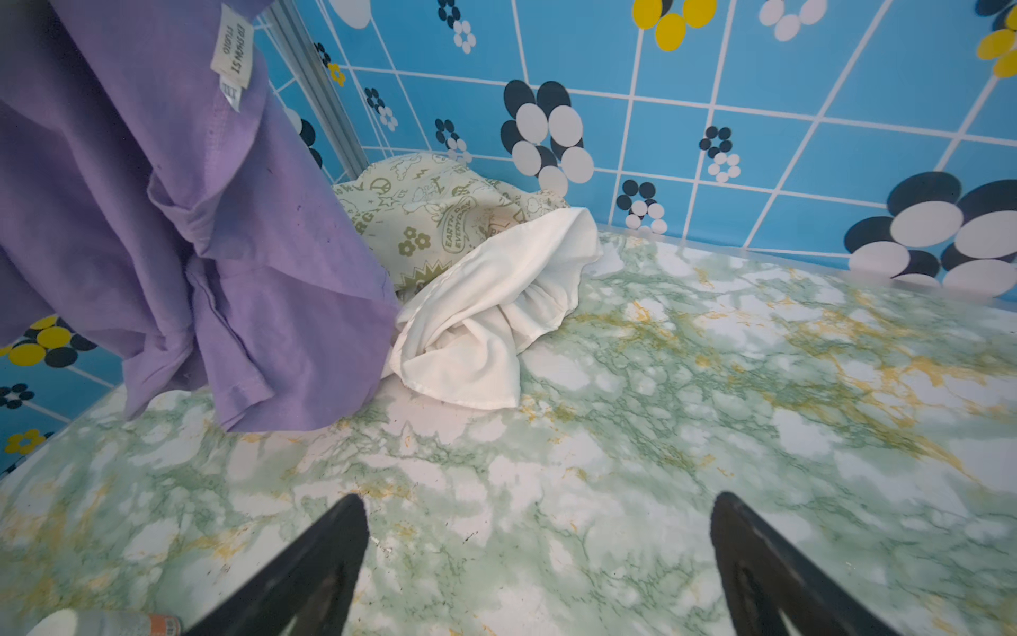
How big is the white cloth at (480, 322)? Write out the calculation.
True span ≈ 23.7 cm
Edge pixels: (436, 398), (543, 215)
Span in pixels = √((543 − 436)² + (398 − 215)²) = 212 px
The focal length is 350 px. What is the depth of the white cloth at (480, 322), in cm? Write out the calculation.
Depth = focal length × true span / span in pixels = 350 × 23.7 / 212 = 39.1 cm
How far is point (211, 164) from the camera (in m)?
0.196
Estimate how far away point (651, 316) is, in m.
0.436
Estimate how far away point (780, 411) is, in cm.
34.3
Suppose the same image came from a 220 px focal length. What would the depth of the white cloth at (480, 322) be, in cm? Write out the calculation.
Depth = focal length × true span / span in pixels = 220 × 23.7 / 212 = 24.6 cm
